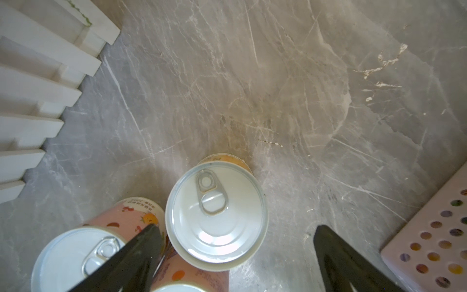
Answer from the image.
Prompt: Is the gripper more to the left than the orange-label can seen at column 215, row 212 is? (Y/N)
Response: N

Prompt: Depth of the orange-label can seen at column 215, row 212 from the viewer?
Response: 12.1 centimeters

